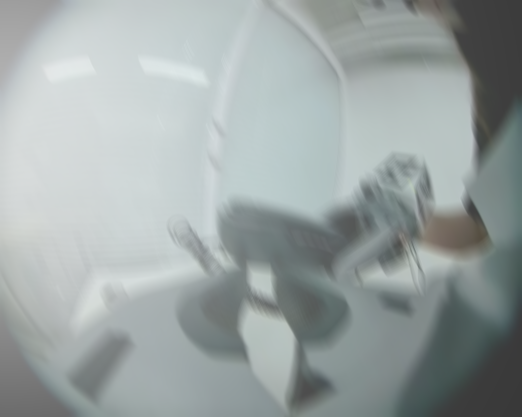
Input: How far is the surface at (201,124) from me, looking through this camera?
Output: 0.315 metres
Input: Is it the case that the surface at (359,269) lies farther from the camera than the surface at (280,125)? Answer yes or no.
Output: No
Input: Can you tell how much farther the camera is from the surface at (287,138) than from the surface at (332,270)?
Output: 0.447 metres
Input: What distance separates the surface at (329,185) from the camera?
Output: 0.881 metres
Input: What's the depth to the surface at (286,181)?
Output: 0.584 metres
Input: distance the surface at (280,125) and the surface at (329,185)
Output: 0.617 metres
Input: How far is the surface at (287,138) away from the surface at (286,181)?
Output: 0.212 metres
